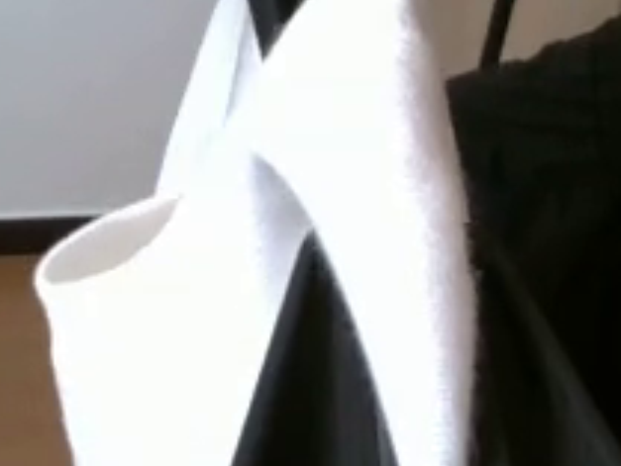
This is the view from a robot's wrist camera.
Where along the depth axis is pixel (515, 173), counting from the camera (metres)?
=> 0.63
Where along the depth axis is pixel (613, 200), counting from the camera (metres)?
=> 0.61
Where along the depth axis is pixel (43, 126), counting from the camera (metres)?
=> 1.93
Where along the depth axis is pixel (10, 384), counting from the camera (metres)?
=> 1.68
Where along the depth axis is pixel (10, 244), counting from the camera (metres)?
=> 2.01
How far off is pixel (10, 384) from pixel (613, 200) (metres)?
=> 1.32
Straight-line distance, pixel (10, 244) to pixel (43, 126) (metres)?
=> 0.27
